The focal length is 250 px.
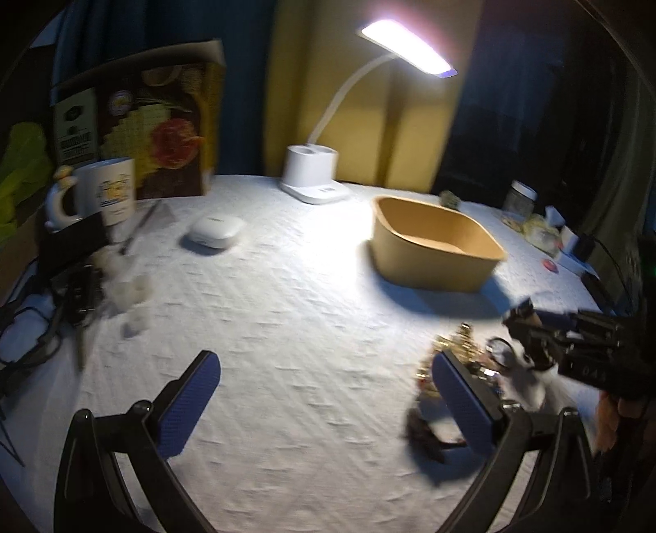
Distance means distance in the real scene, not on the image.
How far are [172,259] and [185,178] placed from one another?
0.17 metres

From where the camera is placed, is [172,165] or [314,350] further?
[172,165]

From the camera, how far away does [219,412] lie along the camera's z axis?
5.20 inches

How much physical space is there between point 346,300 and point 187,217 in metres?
0.24

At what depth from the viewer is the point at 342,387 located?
0.535ft

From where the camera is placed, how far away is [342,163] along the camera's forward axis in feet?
1.51

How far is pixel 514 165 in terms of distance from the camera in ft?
1.75

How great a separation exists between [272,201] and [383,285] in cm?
21.6

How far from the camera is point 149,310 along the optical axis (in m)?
0.18

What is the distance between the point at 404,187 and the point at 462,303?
0.35 m

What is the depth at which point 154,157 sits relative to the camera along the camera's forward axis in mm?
282

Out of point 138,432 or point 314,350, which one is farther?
point 314,350

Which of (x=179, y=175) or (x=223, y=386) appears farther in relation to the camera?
(x=179, y=175)

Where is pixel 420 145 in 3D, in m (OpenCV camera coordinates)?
(0.197, -0.275, 0.436)

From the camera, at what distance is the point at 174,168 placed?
305mm

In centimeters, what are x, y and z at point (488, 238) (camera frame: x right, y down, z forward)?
(21.6, -5.5, 27.8)

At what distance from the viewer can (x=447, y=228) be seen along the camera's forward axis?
32.8 cm
